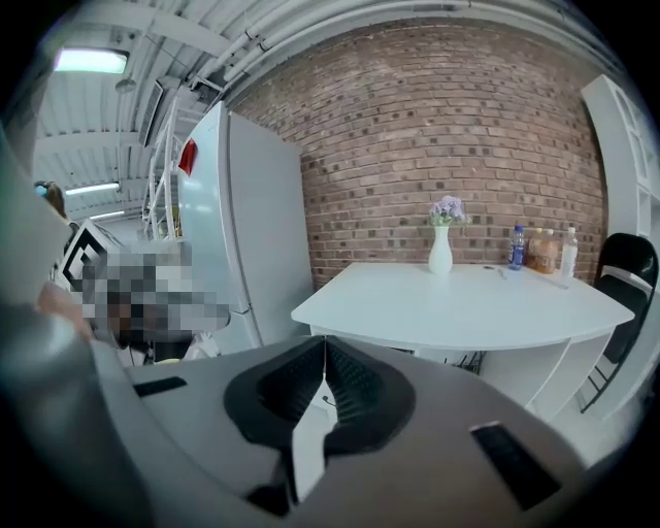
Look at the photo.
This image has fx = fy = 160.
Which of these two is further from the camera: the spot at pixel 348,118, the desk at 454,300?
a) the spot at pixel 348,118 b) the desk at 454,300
a) the spot at pixel 348,118
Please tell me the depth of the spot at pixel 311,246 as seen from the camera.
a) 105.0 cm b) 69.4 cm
a) 105.0 cm
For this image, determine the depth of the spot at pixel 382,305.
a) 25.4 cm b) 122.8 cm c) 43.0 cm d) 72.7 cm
c) 43.0 cm
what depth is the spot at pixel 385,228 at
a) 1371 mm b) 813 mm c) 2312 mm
b) 813 mm
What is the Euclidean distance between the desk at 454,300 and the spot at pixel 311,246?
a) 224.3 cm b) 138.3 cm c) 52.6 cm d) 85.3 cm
d) 85.3 cm
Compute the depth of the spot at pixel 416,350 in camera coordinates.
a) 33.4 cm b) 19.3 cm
a) 33.4 cm
